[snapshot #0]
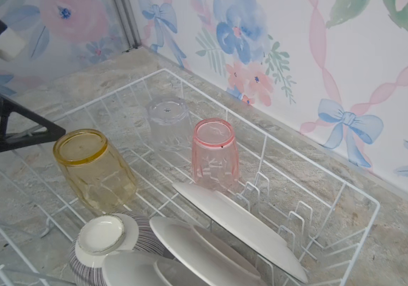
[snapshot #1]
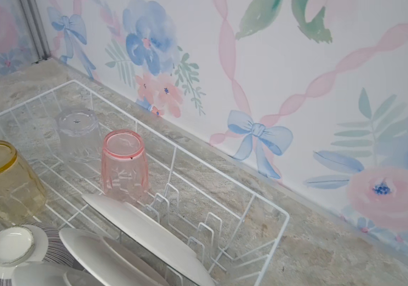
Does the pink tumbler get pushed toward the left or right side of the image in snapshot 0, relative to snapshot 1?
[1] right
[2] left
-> 1
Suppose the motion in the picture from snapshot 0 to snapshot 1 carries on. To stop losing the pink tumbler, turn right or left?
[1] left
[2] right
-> 1
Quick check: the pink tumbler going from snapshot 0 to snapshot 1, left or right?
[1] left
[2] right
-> 1
